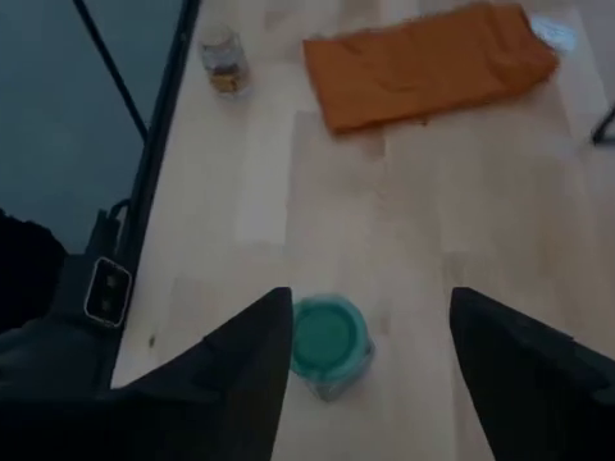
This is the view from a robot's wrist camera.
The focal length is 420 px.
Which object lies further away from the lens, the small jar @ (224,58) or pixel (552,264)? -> small jar @ (224,58)
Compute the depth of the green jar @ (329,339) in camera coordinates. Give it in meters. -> 0.20
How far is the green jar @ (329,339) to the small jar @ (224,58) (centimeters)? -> 29
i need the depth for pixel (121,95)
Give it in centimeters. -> 44
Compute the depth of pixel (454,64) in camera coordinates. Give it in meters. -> 0.40
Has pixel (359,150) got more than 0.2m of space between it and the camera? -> yes
